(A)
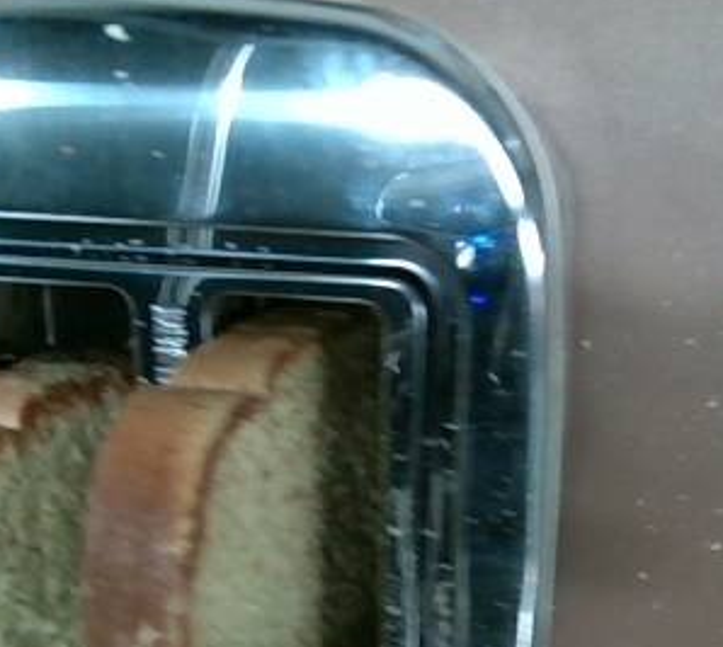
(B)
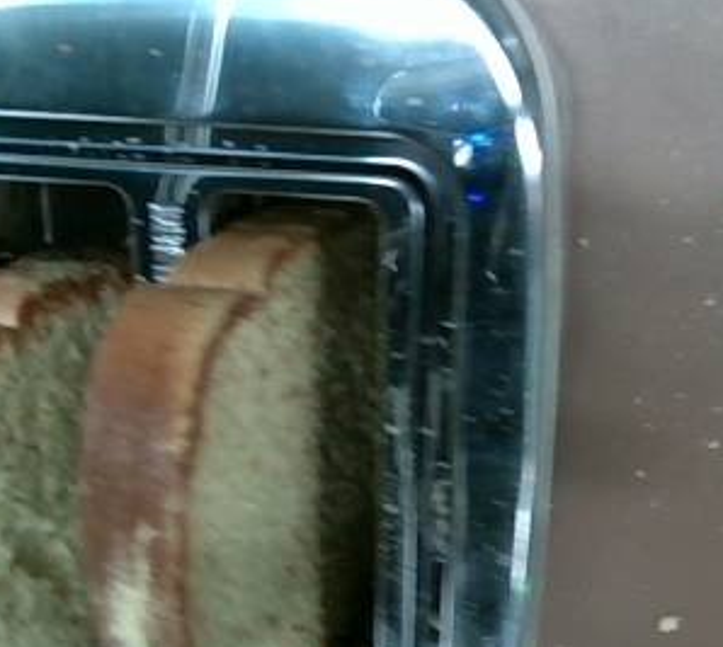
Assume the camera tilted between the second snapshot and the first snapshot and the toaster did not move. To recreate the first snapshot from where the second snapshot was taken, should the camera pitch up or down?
up
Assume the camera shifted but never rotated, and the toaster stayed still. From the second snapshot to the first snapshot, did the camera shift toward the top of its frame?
yes
